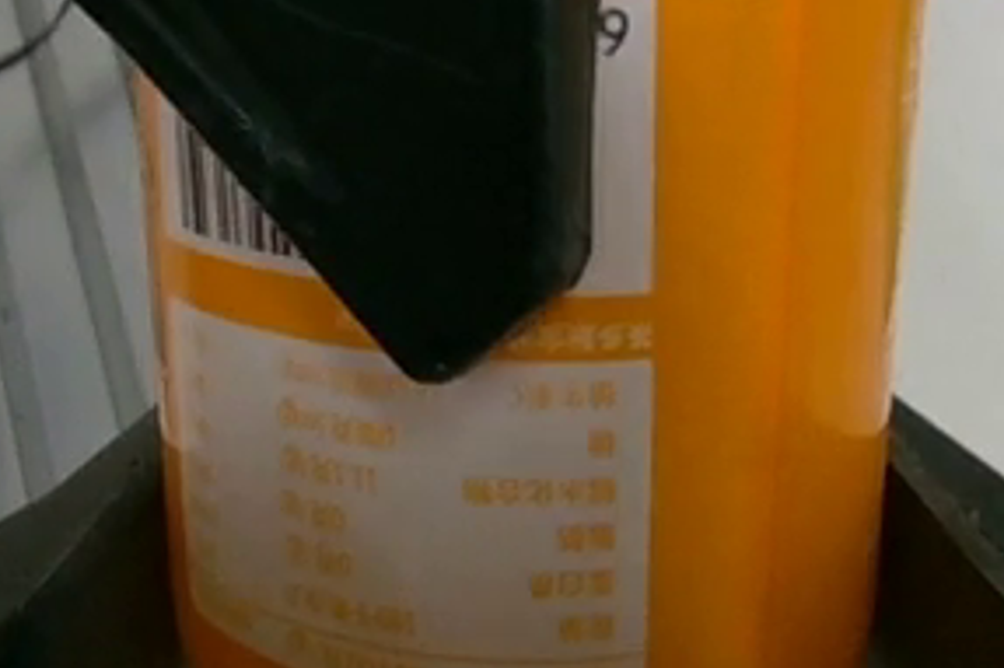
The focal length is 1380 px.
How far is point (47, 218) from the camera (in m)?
0.421
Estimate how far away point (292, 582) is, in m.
0.109
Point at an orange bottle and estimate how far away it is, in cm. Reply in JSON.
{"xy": [526, 617], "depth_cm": 10.5}
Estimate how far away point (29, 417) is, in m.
0.385
